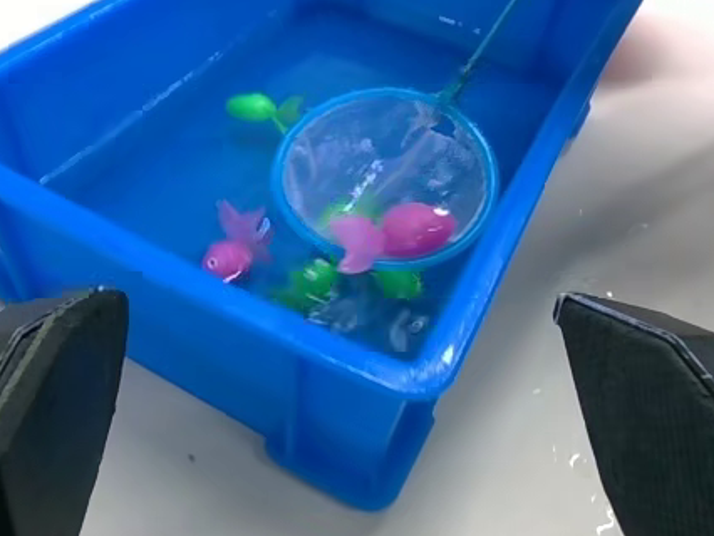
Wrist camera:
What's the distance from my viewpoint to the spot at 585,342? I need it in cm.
9 cm
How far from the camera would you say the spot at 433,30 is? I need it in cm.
39 cm
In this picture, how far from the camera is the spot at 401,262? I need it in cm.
23 cm
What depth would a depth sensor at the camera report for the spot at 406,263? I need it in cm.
23 cm
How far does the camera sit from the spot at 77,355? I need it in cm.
8 cm
